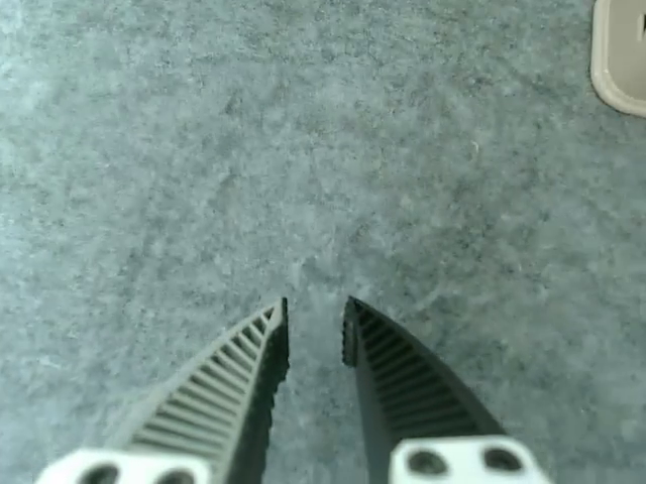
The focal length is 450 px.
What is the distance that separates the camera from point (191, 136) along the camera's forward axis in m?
0.188

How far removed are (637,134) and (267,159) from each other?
0.176 meters

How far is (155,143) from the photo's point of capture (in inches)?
7.30

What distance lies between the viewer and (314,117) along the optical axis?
197mm

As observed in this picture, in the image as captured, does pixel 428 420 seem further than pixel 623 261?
No

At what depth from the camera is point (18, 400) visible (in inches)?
6.19

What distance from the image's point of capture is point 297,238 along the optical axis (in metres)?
0.183

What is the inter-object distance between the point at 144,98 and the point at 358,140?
0.299 ft

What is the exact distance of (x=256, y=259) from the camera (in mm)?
179

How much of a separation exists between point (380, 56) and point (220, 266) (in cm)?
12.0

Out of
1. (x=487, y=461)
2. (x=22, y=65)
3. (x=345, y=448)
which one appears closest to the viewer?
(x=487, y=461)

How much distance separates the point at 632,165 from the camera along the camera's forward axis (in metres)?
0.212

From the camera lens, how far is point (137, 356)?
165 millimetres

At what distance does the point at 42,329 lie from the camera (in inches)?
6.46

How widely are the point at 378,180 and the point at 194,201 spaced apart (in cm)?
7.6

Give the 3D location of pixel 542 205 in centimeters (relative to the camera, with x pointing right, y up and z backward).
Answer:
(9.7, 1.6, -20.1)

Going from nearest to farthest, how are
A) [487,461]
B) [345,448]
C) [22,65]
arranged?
[487,461] → [345,448] → [22,65]

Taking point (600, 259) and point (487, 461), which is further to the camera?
point (600, 259)

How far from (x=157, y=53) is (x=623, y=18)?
0.709 ft

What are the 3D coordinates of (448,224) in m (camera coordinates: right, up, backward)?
(0.054, 0.008, -0.192)

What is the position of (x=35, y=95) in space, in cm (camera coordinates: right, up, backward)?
(-11.6, 6.0, -18.5)

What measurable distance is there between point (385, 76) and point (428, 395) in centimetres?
15.6

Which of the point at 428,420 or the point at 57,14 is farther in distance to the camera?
the point at 57,14
